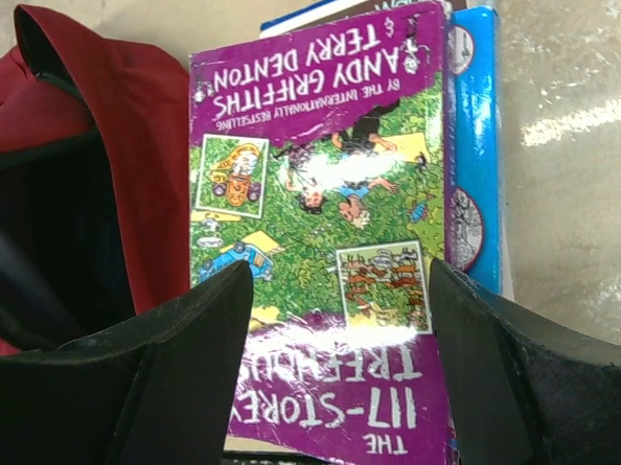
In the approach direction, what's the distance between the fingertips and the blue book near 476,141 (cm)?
around 5.8 centimeters
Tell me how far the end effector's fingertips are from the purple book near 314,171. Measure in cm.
around 5.5 centimeters
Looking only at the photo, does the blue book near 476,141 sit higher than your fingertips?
yes
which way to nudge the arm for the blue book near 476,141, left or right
right
